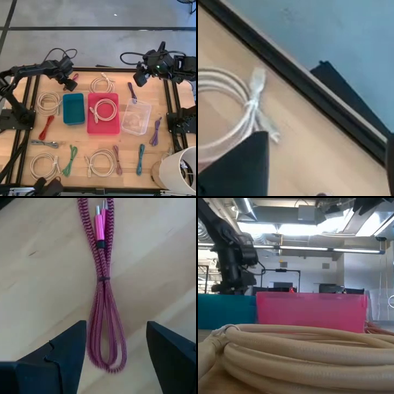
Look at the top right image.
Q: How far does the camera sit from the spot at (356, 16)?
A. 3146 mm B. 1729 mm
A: B. 1729 mm
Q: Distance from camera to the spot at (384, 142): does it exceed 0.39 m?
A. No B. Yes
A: B. Yes
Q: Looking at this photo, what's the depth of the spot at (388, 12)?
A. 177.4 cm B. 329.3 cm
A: A. 177.4 cm
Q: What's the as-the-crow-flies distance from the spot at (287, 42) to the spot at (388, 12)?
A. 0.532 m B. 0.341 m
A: A. 0.532 m
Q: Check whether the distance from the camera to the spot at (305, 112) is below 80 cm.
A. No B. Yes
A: B. Yes
